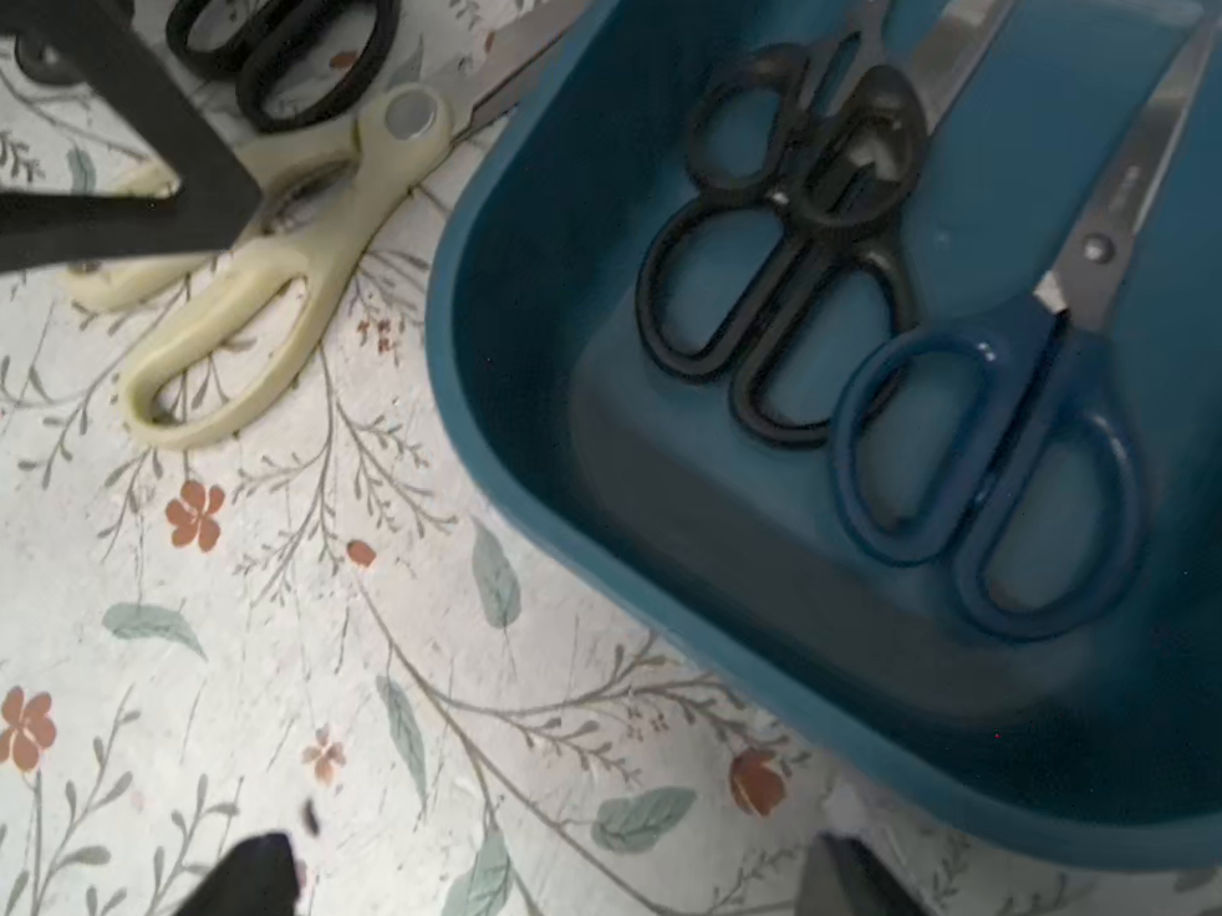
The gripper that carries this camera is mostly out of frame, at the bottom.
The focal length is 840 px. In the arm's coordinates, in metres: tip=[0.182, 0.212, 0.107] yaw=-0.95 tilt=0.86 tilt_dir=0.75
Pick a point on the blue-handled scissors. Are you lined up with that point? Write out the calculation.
Blue-handled scissors: pixel (1045, 396)
Where the gripper would land if lowered vertically: (629, 826)
Error right in the image ≈ 0.097 m
Error up in the image ≈ 0.083 m
Image right, in the arm's axes = (cos(yaw), sin(yaw)) = (cos(-0.95), sin(-0.95)) = (0.582, -0.813)
Image up, in the arm's axes = (-sin(yaw), cos(yaw)) = (0.813, 0.582)
Move = error right × image right + error up × image up = 0.097 × (0.582, -0.813) + 0.083 × (0.813, 0.582) = (0.124, -0.031) m
Goal = tip + move = (0.182, 0.212) + (0.124, -0.031) = (0.306, 0.181) m
Length of the move = √(0.124² + (-0.031)²) = 0.128 m
Lined up (within 0.02 m)? 0.128 ≥ 0.02, so no
